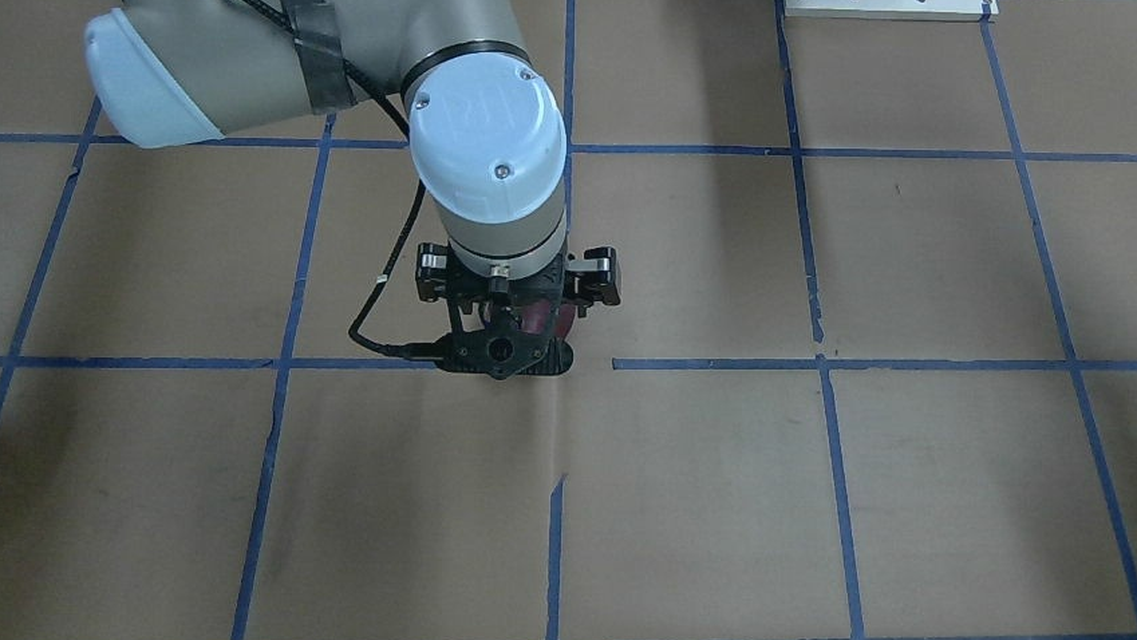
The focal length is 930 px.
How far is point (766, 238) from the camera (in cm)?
93.5
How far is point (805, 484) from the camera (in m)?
0.806
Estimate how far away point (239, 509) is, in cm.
77.5
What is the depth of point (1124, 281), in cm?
92.4
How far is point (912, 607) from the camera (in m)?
0.766
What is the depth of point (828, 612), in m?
0.757
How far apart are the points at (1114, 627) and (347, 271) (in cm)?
74.0
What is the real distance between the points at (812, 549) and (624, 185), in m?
0.389
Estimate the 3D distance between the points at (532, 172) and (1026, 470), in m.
0.589
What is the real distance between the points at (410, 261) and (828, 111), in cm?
46.6
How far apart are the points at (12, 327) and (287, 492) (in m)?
0.307
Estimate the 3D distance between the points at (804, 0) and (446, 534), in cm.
69.7
